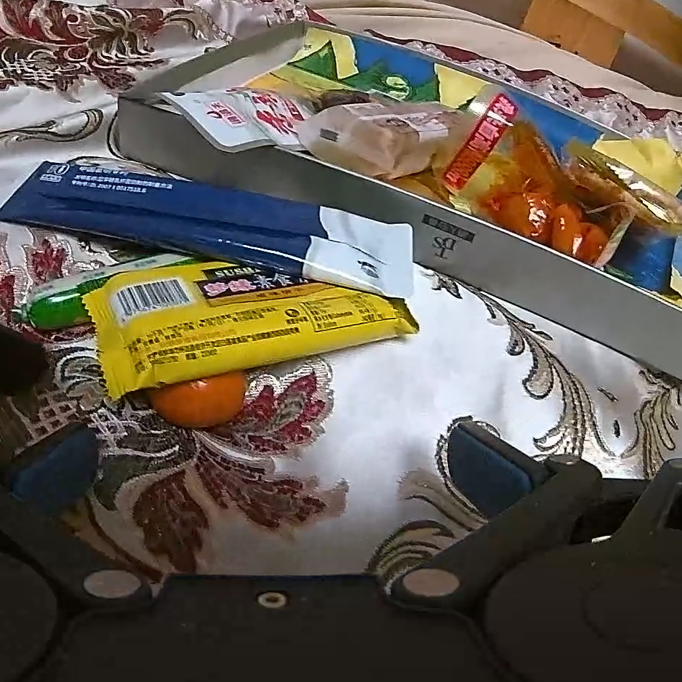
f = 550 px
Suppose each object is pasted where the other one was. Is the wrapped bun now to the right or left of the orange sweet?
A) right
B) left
B) left

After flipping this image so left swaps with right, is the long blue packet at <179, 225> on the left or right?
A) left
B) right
B) right

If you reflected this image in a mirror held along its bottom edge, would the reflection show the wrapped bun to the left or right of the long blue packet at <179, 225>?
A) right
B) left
A) right

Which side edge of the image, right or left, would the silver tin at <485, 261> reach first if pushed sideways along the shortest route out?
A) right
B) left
A) right

